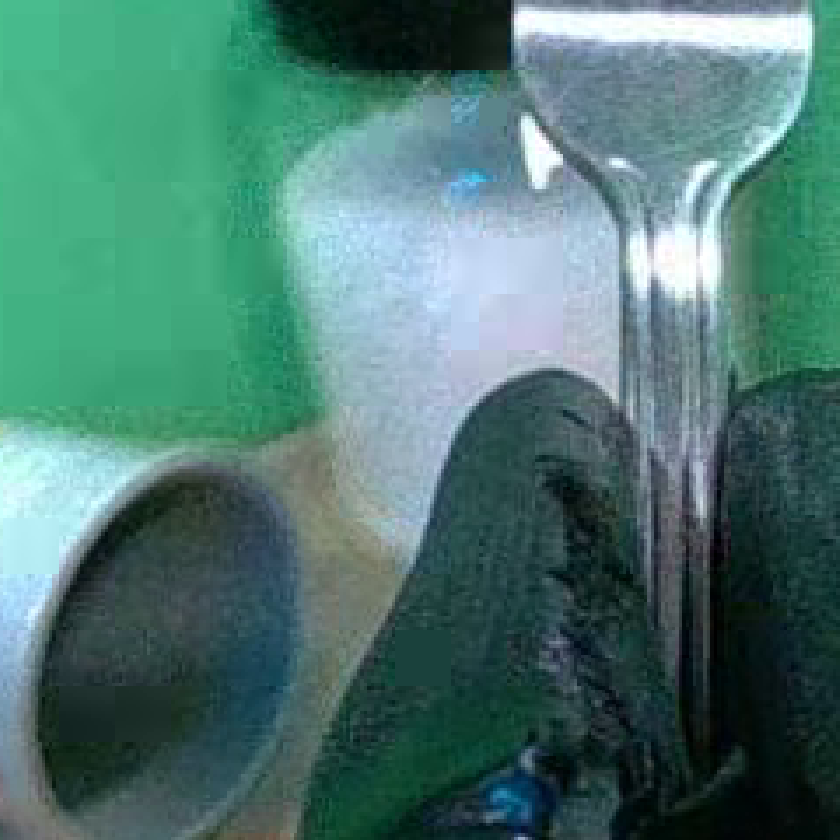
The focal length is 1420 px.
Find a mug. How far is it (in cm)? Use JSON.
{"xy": [40, 621], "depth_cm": 26.0}
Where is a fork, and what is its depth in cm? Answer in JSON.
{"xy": [659, 33], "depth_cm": 10.9}
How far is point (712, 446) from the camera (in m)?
0.091
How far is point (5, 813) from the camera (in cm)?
26.5
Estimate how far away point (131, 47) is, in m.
0.348
